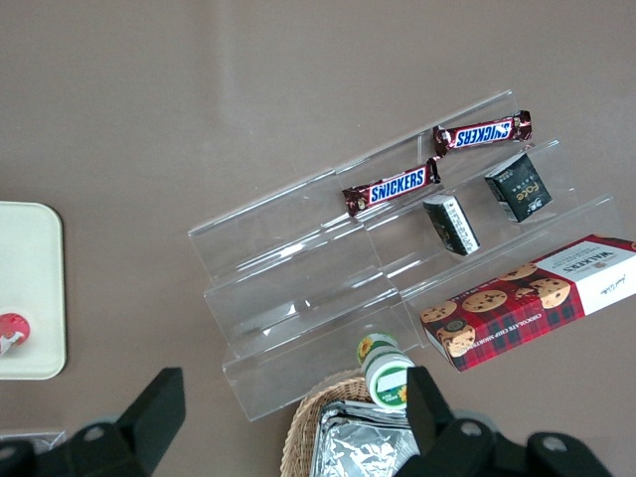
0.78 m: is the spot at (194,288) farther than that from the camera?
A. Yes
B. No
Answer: B
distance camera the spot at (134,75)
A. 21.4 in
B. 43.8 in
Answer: A
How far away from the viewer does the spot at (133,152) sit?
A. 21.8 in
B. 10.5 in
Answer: A
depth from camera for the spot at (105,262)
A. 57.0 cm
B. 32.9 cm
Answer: A
